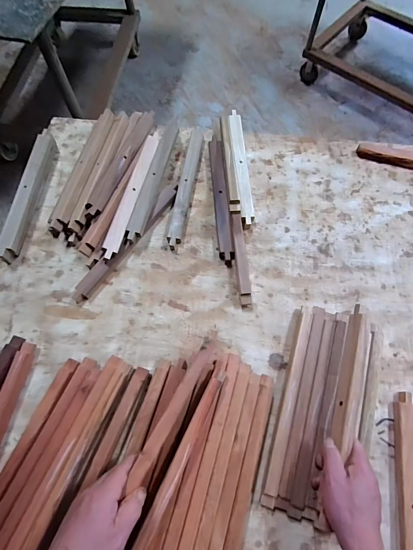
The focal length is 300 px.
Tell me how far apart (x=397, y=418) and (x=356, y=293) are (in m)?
0.217

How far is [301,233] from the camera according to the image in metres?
0.625

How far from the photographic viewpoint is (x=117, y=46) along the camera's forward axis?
6.009 feet

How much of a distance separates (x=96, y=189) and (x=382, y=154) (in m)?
0.630

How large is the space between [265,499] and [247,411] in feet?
0.398

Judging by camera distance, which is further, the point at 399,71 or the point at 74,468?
the point at 399,71

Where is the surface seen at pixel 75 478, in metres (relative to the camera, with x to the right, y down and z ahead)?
(-0.197, 0.307, 0.452)

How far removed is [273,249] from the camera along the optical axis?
2.004 ft

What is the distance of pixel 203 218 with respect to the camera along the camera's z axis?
2.110 ft

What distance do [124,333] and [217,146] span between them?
456 mm

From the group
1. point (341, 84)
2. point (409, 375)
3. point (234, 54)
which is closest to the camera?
point (409, 375)

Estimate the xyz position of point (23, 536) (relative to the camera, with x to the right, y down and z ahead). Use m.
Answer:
(-0.255, 0.364, 0.418)

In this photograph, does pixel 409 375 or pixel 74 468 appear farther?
pixel 409 375

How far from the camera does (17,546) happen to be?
413mm

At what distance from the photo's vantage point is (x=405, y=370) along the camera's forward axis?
1.724 feet

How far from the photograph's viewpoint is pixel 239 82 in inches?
73.98

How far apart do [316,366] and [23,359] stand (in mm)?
494

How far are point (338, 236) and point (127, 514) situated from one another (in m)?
0.578

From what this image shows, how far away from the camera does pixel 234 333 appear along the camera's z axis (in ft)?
1.807

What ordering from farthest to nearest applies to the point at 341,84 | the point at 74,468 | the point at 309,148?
the point at 341,84, the point at 309,148, the point at 74,468

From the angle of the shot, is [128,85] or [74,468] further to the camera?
[128,85]

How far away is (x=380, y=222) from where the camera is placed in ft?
2.068

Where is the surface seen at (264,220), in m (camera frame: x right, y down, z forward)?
(0.123, -0.115, 0.638)
